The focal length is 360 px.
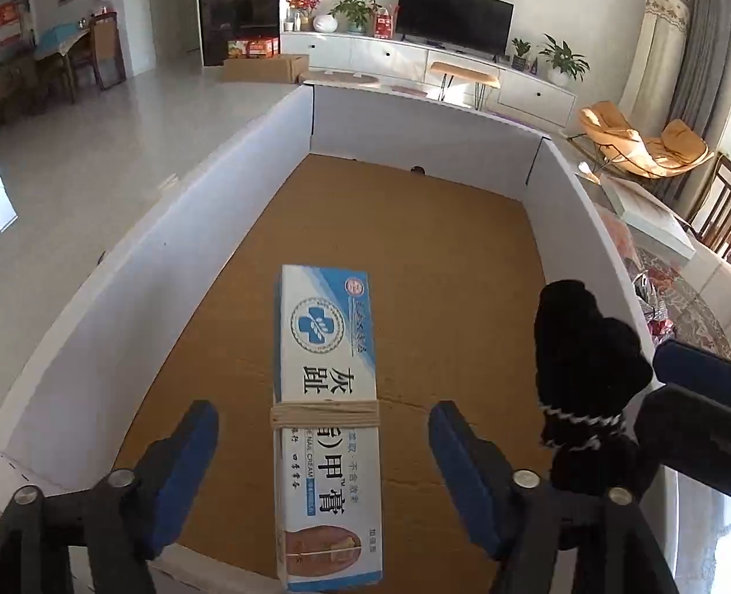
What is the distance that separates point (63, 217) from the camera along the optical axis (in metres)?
1.262

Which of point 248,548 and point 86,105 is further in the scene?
point 86,105

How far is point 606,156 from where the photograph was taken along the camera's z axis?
5.738ft

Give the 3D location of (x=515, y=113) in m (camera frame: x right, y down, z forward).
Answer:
(1.248, -1.467, 2.440)

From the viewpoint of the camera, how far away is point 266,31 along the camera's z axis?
239.4 centimetres

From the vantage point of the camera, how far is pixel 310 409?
0.378 feet

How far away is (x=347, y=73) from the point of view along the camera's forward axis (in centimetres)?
253.1

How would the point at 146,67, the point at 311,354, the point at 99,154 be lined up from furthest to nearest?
the point at 146,67, the point at 99,154, the point at 311,354

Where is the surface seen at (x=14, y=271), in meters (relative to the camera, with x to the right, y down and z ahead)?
(-1.533, -0.139, 1.009)

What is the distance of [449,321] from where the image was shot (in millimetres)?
284

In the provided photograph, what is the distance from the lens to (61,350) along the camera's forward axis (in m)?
0.119

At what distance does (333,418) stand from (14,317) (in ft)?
4.965

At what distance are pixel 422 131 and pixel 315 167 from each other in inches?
5.50

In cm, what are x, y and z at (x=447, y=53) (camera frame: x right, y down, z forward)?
(69.2, -186.2, 224.9)

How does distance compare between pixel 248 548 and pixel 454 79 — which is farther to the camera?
pixel 454 79

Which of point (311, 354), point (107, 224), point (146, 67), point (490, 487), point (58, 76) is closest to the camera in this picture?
point (490, 487)

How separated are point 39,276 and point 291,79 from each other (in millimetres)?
2244

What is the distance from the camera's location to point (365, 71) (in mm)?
2502

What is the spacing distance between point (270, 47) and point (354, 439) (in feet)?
10.180

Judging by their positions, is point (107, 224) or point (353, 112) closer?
point (353, 112)

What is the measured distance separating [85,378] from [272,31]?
129.85 inches

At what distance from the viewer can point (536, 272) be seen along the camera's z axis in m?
0.344

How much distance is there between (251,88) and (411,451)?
2942 mm
